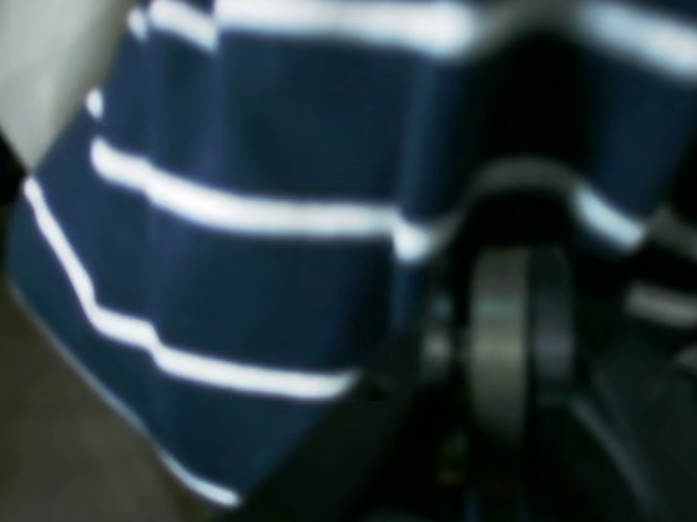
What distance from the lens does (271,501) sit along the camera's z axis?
0.068 meters

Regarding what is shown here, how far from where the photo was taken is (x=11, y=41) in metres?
0.440

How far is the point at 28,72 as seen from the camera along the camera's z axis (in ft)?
1.384

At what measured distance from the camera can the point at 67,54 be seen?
1.229 ft

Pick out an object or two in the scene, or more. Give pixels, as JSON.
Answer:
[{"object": "t-shirt", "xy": [312, 133]}]

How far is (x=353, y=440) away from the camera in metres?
0.076
